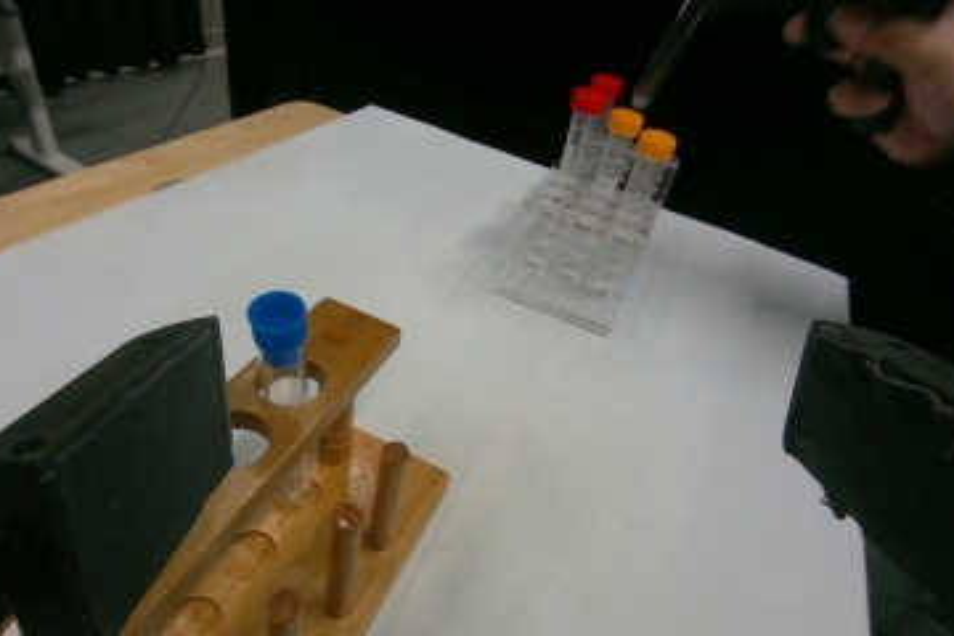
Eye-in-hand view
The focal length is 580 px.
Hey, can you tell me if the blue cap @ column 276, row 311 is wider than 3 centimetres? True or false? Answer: False.
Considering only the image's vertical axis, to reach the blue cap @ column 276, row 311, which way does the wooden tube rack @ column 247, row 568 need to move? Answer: Up.
